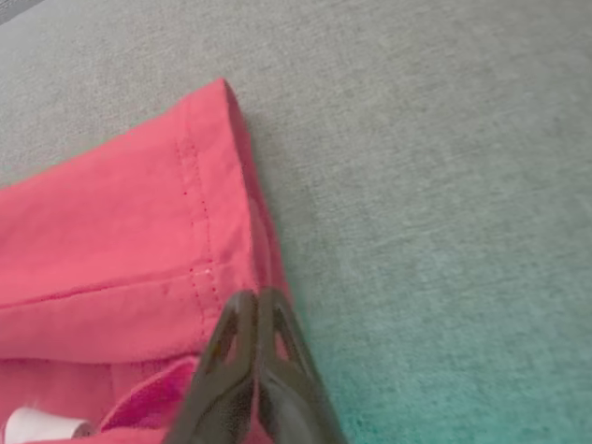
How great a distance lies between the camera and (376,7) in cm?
18.9

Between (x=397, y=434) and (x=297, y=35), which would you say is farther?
(x=297, y=35)

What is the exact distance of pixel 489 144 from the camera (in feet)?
0.467

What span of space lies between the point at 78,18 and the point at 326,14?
167mm

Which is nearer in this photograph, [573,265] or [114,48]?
[573,265]

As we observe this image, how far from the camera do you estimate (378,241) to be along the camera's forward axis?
13.6 cm

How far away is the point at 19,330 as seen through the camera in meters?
0.124

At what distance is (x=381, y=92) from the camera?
0.164m

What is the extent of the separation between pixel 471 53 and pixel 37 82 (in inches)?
8.28

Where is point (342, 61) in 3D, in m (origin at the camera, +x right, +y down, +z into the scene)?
(0.017, -0.058, 0.177)

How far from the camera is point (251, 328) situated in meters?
0.088

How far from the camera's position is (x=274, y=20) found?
0.669 feet

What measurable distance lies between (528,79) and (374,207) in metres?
0.062

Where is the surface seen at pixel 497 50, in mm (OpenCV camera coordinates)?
(65, -55, 161)

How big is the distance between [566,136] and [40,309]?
0.155 m

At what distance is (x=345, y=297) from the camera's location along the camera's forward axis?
12.9 centimetres

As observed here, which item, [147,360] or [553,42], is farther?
[553,42]
